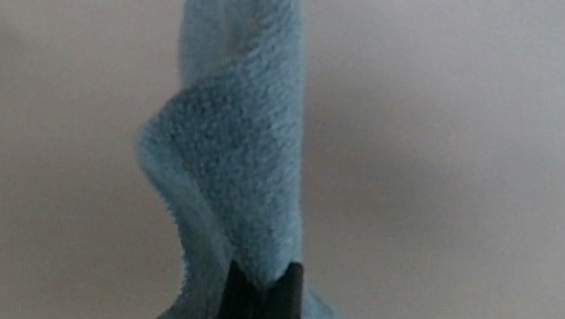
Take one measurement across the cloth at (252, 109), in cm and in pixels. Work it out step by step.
Actual size ~ 3.0 cm
Opposite edges: (163, 108), (303, 111)
Apparent size = sqrt((303 - 163)**2 + (111 - 108)**2) = 140 px
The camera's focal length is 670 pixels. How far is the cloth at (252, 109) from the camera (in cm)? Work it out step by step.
Depth = focal length * actual size / apparent size = 670 * 3.0 / 140 = 14.4 cm
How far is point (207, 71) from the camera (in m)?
0.144
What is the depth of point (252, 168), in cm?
14.4
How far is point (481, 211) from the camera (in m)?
0.652
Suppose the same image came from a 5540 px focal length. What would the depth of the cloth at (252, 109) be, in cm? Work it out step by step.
Depth = focal length * actual size / apparent size = 5540 * 3.0 / 140 = 118.7 cm
